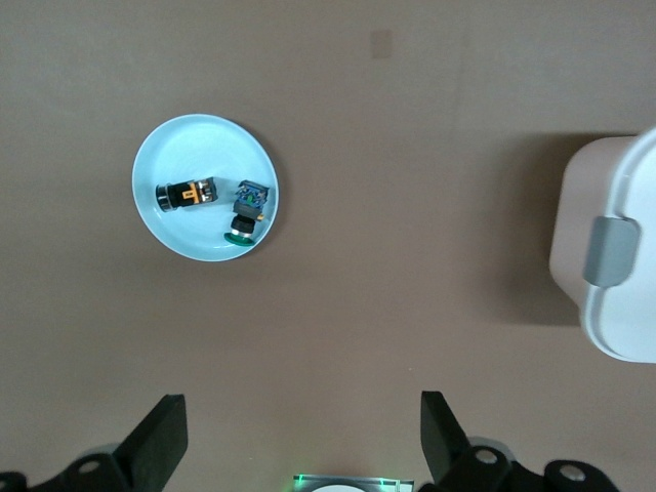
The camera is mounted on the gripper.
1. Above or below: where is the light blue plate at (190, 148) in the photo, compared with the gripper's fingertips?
above
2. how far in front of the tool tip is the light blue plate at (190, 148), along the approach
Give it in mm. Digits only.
348
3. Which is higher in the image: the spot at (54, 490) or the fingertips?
the fingertips
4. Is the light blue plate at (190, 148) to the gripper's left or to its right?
left
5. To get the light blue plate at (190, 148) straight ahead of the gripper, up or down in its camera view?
up
